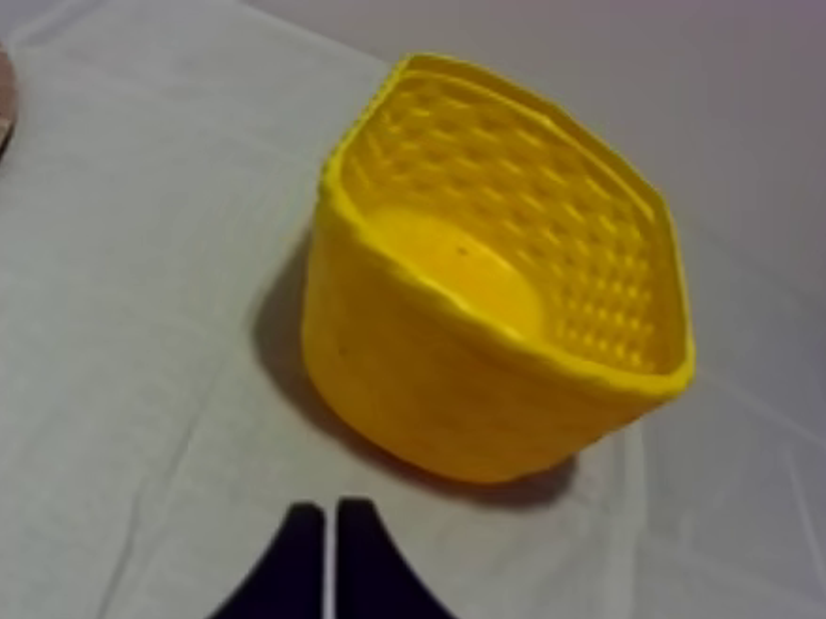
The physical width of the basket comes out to 157mm.
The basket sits 436mm from the camera.
